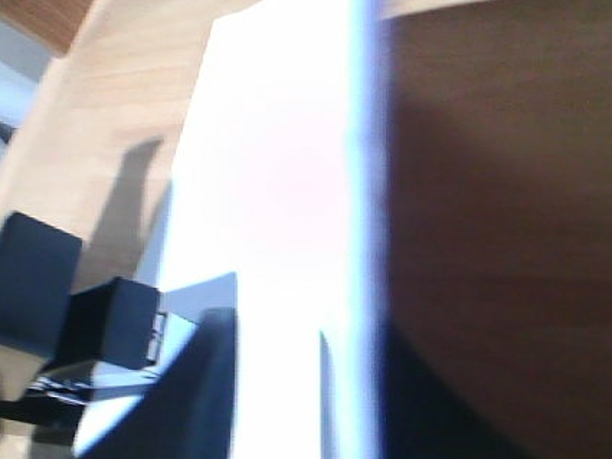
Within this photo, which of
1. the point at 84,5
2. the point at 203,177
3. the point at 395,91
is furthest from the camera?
the point at 84,5

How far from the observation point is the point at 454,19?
23.4 cm

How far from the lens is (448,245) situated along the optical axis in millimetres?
201

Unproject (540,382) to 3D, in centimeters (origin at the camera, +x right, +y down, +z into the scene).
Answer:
(5.4, 3.5, 16.9)

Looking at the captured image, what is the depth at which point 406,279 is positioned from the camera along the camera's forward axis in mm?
204

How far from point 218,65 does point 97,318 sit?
172 millimetres

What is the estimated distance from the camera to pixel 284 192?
25.7 centimetres

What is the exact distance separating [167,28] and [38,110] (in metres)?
0.123

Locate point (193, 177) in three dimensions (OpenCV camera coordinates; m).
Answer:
(-0.048, -0.022, 0.298)

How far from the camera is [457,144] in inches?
8.38

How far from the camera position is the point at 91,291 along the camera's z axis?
0.193 metres

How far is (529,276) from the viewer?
0.595 ft

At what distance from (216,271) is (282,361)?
5.7cm

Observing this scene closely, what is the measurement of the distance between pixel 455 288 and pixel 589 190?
42 mm

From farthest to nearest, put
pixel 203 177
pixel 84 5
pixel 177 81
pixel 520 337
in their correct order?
1. pixel 84 5
2. pixel 177 81
3. pixel 203 177
4. pixel 520 337

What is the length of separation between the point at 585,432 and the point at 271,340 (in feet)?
0.315

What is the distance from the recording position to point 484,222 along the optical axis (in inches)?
7.73

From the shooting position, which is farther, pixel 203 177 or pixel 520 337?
pixel 203 177

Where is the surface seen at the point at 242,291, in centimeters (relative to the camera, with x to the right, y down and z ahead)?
(-2.2, 2.1, 24.6)

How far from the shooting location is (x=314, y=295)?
0.732 ft

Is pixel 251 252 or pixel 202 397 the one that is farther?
pixel 251 252

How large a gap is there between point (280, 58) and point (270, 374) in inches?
5.51

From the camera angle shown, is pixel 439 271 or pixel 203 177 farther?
pixel 203 177
